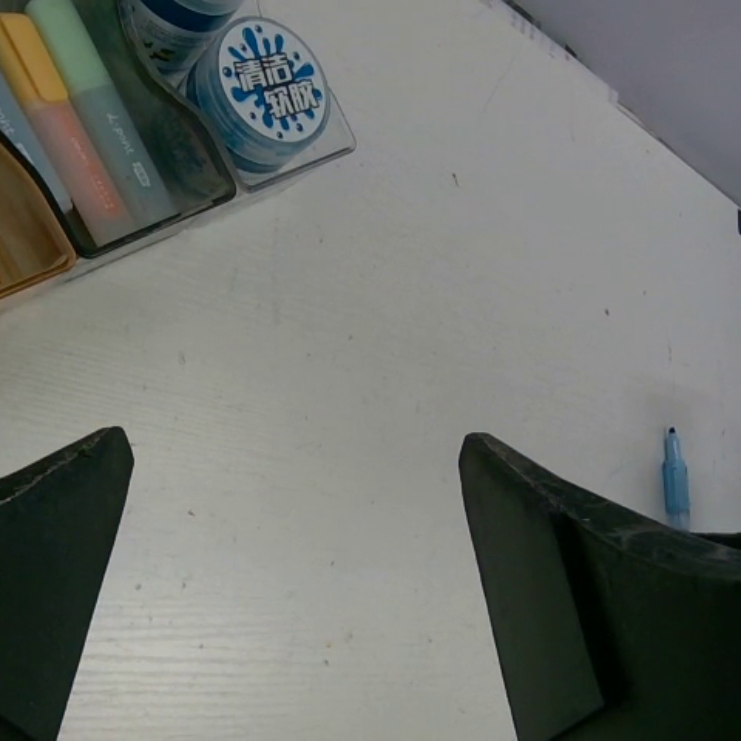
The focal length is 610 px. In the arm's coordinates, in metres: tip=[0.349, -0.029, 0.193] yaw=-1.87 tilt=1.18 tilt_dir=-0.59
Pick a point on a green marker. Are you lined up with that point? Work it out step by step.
Green marker: pixel (101, 108)
Going straight down, the gripper lands at: (98, 469)
Error right in the picture ≈ -0.020 m
Error up in the picture ≈ 0.170 m
Picture right, in the arm's axes = (cos(yaw), sin(yaw)) = (cos(-1.87), sin(-1.87)) = (-0.295, -0.956)
Picture up, in the arm's axes = (-sin(yaw), cos(yaw)) = (0.956, -0.295)
Move = error right · picture right + error up · picture up = -0.020 · (-0.295, -0.956) + 0.170 · (0.956, -0.295) = (0.168, -0.031) m
Goal = tip + move = (0.349, -0.029) + (0.168, -0.031) = (0.517, -0.060) m
Distance to move = √(0.168² + (-0.031)²) = 0.171 m
Lined up (within 0.02 m)? 0.171 ≥ 0.02, so no
